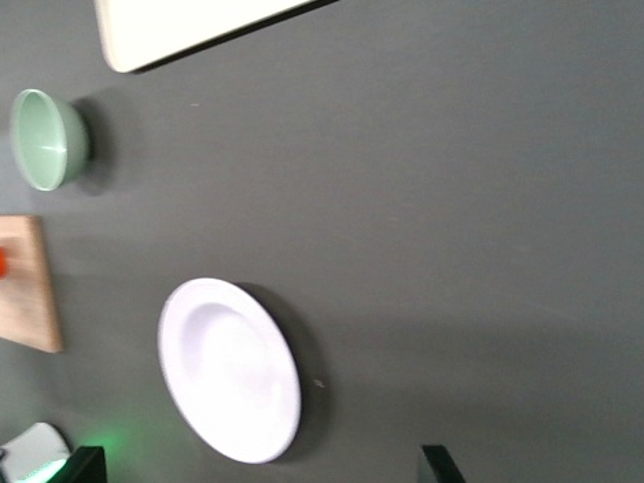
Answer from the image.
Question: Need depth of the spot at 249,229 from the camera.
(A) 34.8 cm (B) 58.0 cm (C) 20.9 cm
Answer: B

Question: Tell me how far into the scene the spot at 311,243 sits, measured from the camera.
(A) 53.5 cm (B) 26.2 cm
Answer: A

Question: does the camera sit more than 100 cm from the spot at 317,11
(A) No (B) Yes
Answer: A

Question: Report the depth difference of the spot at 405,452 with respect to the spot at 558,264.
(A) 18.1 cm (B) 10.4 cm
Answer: B

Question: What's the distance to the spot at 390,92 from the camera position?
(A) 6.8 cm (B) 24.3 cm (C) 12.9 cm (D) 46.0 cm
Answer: D

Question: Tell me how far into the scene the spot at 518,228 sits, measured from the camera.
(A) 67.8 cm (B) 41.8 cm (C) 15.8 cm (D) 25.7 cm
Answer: B

